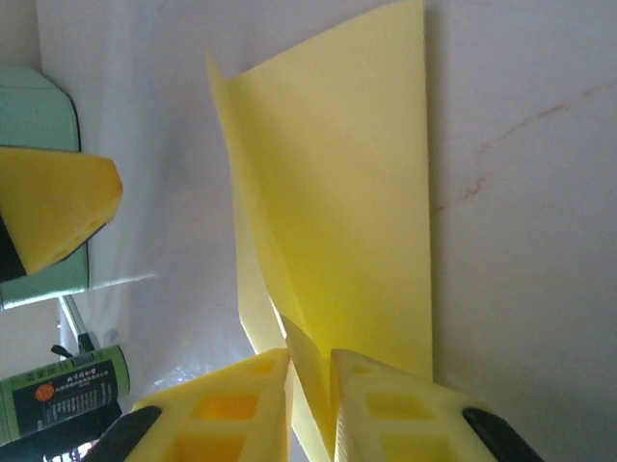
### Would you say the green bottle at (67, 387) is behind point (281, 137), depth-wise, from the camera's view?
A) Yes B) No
A)

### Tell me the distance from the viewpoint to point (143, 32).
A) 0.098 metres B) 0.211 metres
B)

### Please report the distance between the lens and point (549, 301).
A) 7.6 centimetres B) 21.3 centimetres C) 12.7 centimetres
A)

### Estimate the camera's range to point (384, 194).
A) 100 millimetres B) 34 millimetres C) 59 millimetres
A)

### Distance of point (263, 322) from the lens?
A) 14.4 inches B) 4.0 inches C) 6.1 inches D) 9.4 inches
C)

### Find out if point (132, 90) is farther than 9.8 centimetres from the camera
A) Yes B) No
A)

